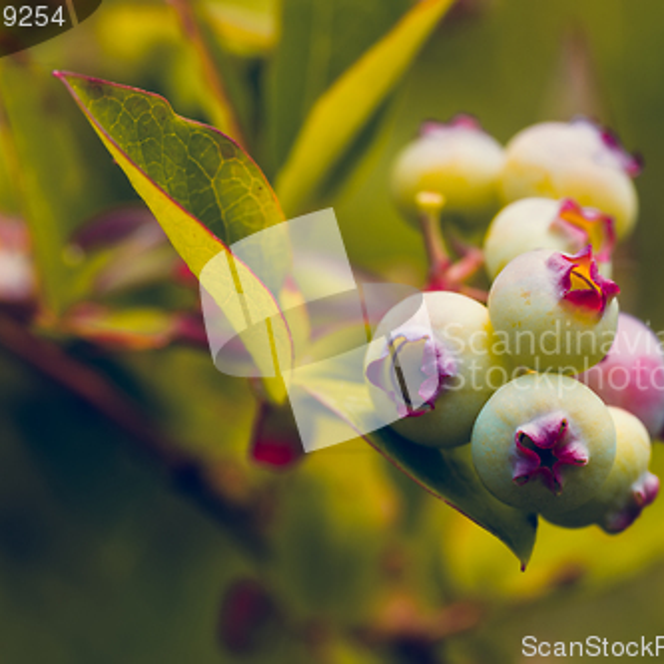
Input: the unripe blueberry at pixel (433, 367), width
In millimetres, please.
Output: 11
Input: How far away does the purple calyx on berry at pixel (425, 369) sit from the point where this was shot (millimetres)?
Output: 81
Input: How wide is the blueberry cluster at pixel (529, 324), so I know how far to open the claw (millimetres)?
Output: 18
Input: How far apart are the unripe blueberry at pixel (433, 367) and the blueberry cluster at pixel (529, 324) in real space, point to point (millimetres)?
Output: 7
